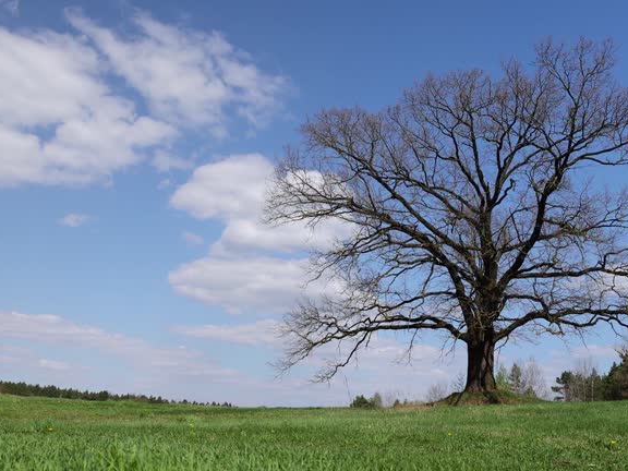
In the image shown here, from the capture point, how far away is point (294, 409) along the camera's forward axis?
27.5 m

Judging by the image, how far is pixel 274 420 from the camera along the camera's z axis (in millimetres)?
18274

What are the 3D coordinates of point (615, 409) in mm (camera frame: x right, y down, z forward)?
(10081, 5813, 21771)

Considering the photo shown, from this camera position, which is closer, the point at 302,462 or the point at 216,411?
the point at 302,462

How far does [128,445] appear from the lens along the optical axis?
565 cm

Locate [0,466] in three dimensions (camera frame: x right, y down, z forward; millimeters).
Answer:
(-2223, 1636, 4702)

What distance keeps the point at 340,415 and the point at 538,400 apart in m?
13.2

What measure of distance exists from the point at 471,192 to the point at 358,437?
1924 centimetres

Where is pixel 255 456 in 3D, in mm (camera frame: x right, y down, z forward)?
(-562, 2131, 6351)

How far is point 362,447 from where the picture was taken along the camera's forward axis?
9.96 m

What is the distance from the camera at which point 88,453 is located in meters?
5.43

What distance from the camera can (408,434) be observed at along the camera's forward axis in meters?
12.7

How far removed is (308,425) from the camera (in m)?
15.0

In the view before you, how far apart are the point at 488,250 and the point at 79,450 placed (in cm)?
2325

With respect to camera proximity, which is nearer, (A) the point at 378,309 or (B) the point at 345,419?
(B) the point at 345,419

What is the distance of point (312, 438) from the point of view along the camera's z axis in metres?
11.8

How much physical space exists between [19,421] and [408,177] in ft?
60.1

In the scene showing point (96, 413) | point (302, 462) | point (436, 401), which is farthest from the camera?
point (436, 401)

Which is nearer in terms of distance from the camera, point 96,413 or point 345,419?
point 345,419

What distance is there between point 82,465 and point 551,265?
83.6ft

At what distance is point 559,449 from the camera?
1072 cm

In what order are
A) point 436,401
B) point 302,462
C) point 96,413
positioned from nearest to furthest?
1. point 302,462
2. point 96,413
3. point 436,401

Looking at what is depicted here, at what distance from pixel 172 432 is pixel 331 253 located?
15528 mm
